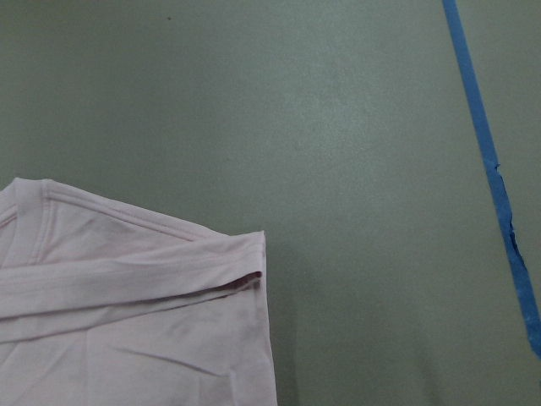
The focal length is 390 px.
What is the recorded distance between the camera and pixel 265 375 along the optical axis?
9.02 inches

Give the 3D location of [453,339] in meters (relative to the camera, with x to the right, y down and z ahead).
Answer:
(0.108, 0.082, 0.231)

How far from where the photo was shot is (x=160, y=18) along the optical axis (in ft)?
0.999

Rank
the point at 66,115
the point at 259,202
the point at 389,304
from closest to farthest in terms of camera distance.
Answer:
the point at 389,304, the point at 259,202, the point at 66,115

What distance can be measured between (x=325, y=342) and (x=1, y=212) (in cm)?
23.0

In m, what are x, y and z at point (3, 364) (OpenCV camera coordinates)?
(-0.161, 0.098, 0.233)

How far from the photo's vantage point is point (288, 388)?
227 mm

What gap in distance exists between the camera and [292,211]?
0.257 metres

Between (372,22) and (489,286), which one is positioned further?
(372,22)

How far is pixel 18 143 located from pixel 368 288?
0.261 meters

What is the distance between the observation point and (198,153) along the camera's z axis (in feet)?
0.888

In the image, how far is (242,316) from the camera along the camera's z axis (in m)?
0.239

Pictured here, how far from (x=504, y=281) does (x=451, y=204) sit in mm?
56

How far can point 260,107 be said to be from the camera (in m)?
0.279

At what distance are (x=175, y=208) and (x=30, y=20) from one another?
20.1 centimetres

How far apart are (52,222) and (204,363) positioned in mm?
137

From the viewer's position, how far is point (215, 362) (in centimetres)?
23.2

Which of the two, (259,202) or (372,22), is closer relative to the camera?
(259,202)

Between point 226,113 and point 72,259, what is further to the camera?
point 226,113

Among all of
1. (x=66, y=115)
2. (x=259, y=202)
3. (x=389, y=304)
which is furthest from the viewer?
(x=66, y=115)

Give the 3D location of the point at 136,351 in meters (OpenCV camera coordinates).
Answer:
(-0.081, 0.090, 0.235)

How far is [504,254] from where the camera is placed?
245mm

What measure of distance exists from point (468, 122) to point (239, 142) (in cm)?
16.0
